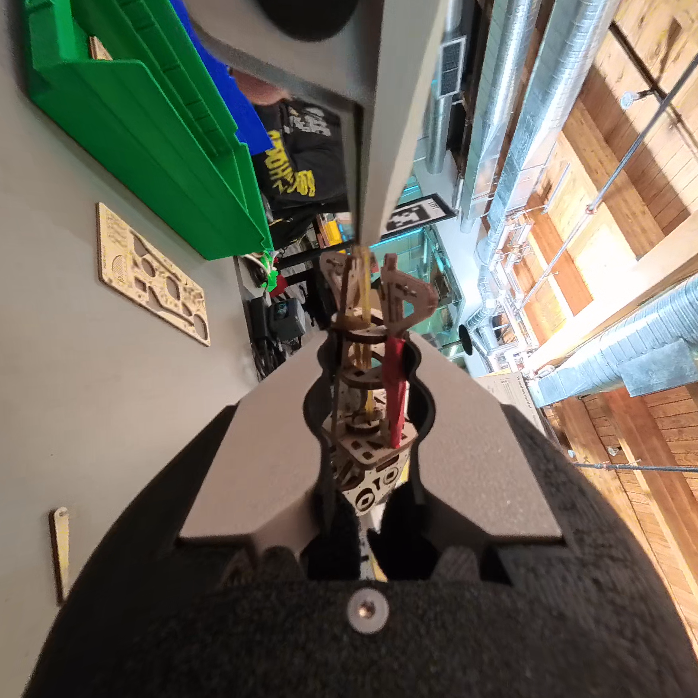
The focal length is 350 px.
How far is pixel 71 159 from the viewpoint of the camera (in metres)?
0.348

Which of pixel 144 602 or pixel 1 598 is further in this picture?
pixel 1 598

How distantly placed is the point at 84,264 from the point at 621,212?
3.943 meters

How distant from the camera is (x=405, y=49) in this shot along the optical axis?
84mm

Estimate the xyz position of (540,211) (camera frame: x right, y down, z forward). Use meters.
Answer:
(2.533, -1.766, 4.477)

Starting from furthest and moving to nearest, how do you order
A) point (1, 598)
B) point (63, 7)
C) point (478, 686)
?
point (63, 7) > point (1, 598) > point (478, 686)

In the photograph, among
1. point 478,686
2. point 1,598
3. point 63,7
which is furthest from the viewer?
point 63,7

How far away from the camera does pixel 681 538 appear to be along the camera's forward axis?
3.114 metres

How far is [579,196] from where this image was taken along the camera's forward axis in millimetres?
3781

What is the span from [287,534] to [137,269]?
0.388m

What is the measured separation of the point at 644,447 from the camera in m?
3.419

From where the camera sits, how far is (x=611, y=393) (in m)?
3.676

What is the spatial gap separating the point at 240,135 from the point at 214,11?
2.668ft

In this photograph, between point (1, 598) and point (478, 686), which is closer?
point (478, 686)

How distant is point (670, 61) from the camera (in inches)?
98.63

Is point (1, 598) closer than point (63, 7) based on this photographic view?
Yes

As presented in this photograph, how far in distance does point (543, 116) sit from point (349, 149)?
3.963 m

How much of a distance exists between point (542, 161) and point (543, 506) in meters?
4.545

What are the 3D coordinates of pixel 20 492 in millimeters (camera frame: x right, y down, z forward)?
(-181, 81, 203)

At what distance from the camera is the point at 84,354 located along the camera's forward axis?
11.04 inches

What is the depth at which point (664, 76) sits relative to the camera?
256.4 cm

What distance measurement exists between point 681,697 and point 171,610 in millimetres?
71

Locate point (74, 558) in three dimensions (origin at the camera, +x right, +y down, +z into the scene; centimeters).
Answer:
(-16.4, 12.8, 21.6)
